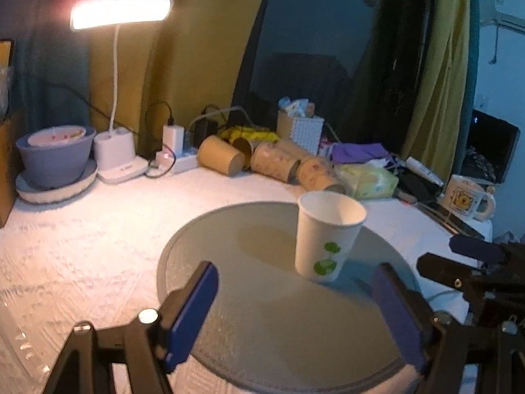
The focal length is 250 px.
The distance between the camera and the purple cloth comes out to 671 mm.
Between the desk lamp and the cup near (323, 237), the lens is nearest to the cup.
End to end, the cup near (323, 237) spans about 98 mm.
Width-wise, the cup near (323, 237) comes in at 58 mm.
